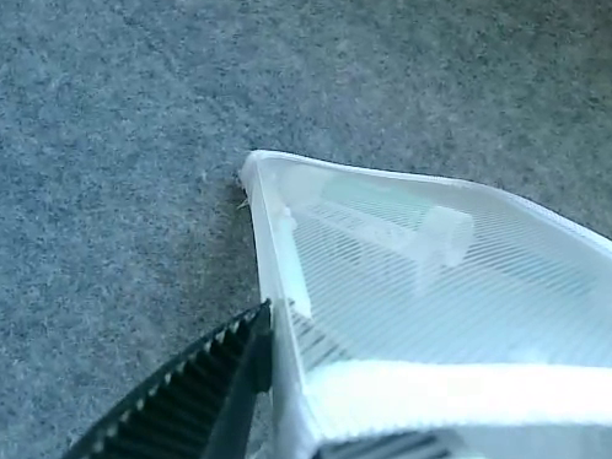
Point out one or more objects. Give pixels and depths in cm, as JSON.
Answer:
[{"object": "green label", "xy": [384, 199], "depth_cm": 26.9}]

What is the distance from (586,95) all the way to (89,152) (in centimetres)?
28.0

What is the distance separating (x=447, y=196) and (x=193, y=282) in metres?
0.133

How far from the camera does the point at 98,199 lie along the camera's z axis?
0.861ft

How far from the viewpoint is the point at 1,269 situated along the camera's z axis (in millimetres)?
245

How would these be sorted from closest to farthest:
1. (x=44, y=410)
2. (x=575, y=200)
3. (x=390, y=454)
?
(x=390, y=454) < (x=44, y=410) < (x=575, y=200)

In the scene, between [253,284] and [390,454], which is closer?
[390,454]

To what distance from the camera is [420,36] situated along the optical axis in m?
0.324

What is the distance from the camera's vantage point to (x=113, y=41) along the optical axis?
28.8cm

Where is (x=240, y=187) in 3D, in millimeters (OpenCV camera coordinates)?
(-33, -21, 277)

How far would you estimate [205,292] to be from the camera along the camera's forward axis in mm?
259

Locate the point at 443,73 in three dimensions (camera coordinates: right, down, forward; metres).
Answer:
(0.077, -0.089, 0.320)

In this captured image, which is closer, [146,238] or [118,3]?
[146,238]

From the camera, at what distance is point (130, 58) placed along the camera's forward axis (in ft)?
0.941

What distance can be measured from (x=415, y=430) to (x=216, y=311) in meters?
0.176

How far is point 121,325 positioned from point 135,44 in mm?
146

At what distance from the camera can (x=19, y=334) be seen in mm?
238

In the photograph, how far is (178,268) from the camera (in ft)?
0.853
